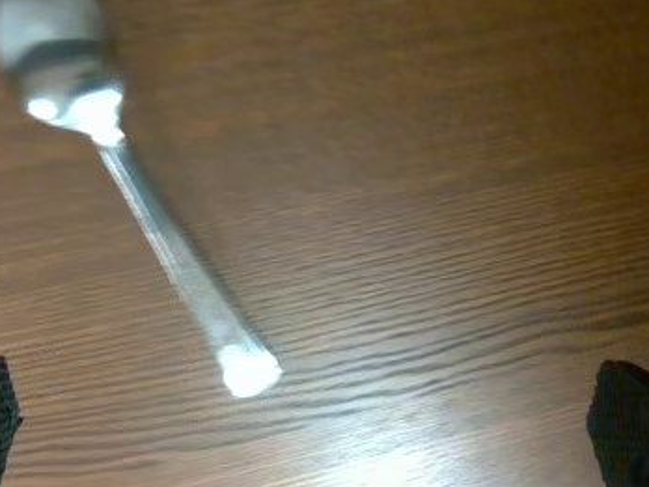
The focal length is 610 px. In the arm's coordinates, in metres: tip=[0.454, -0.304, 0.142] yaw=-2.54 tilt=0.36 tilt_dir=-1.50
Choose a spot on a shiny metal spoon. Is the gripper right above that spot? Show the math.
Shiny metal spoon: pixel (47, 32)
Spot straight below the gripper: (228, 210)
Offset right in the image ≈ -0.064 m
Offset up in the image ≈ 0.068 m
Image right, in the arm's axes = (cos(yaw), sin(yaw)) = (cos(-2.54), sin(-2.54)) = (-0.824, -0.566)
Image up, in the arm's axes = (-sin(yaw), cos(yaw)) = (0.566, -0.824)
Move = offset right × image right + offset up × image up = -0.064 × (-0.824, -0.566) + 0.068 × (0.566, -0.824) = (0.091, -0.020) m
Goal = tip + move = (0.454, -0.304) + (0.091, -0.020) = (0.545, -0.324) m
Length of the move = √(0.091² + (-0.020)²) = 0.093 m
Lined up (within 0.02 m)? 0.093 ≥ 0.02, so no
